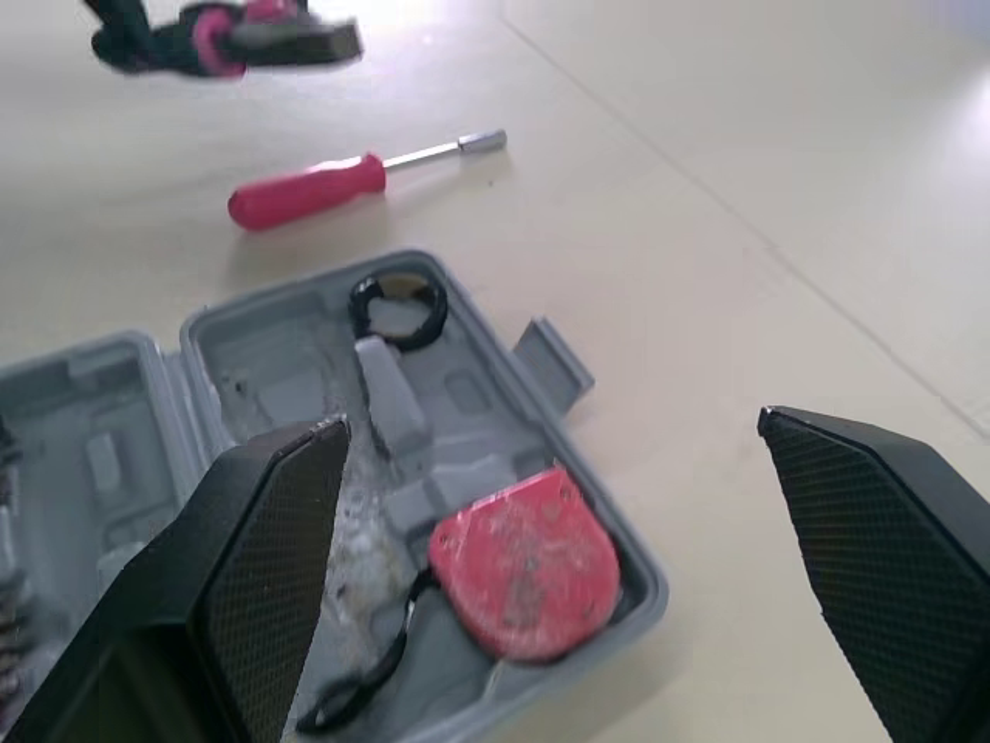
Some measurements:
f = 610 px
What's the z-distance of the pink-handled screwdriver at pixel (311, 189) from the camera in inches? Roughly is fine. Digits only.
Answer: 13
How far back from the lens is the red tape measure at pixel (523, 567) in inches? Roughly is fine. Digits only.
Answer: 8
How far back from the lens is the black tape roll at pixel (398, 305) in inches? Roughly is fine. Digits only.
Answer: 11
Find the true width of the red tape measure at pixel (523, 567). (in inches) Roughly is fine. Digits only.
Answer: 2
